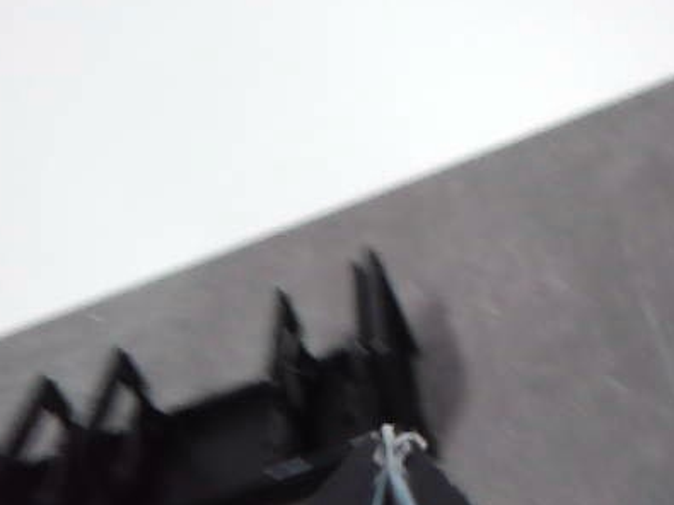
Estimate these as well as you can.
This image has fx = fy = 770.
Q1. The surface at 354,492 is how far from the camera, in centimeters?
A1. It's about 10.4 centimeters away.

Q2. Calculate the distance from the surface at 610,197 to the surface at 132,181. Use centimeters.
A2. Roughly 45.0 centimeters in a straight line.

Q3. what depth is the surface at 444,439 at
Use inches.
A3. Estimated at 16.5 inches.

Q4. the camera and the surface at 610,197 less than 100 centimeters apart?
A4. Yes.

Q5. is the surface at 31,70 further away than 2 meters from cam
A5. No.

